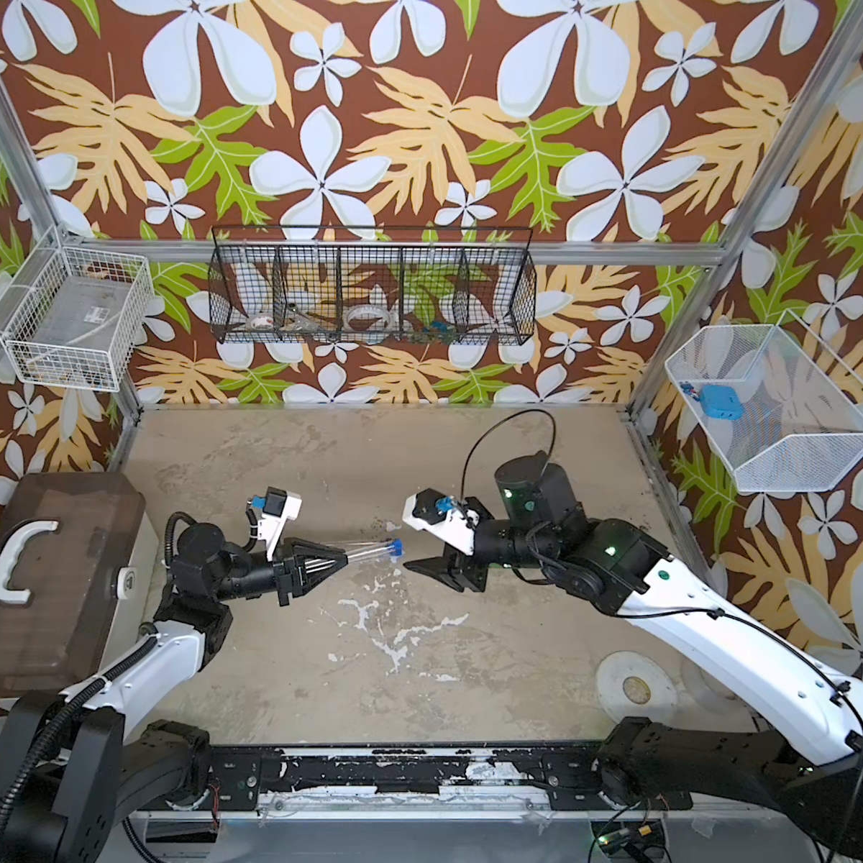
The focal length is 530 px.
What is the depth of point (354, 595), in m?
0.94
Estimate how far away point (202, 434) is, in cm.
119.1
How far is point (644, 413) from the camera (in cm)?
124.7
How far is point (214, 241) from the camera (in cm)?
91.4
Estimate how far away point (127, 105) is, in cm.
78.7
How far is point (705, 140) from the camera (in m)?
0.82
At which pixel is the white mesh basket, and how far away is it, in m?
(786, 414), 0.823 m
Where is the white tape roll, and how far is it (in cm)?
(627, 684), 83.8 cm
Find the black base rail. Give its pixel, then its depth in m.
(260, 777), 0.758 m
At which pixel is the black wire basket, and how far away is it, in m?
(278, 285), 0.988 m
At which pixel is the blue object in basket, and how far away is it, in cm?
(718, 401), 87.1 cm
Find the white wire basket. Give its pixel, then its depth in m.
(73, 318), 0.872 m
